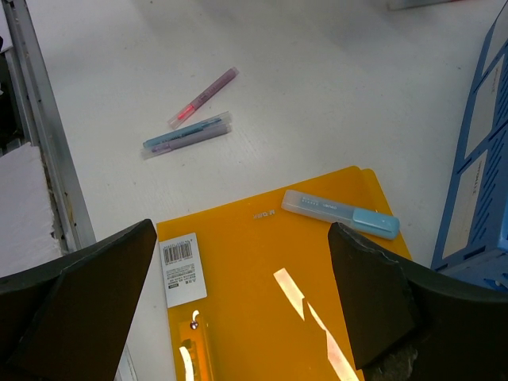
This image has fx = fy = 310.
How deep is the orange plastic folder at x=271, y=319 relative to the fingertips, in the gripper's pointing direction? about 0.014 m
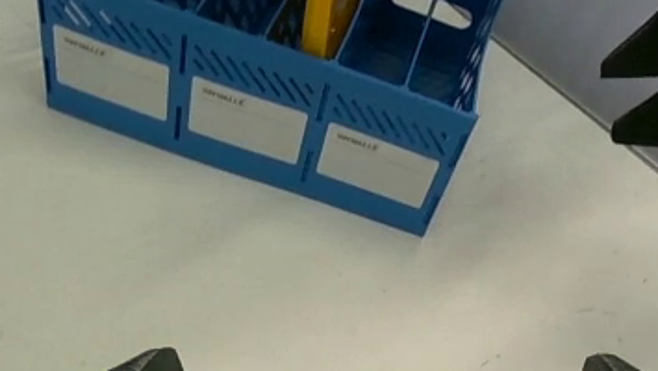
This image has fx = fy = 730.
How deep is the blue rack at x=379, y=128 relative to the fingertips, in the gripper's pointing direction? about 0.341 m
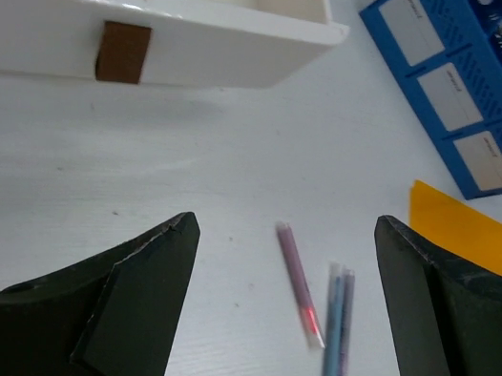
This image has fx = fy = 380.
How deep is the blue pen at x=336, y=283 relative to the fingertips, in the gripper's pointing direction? about 0.079 m
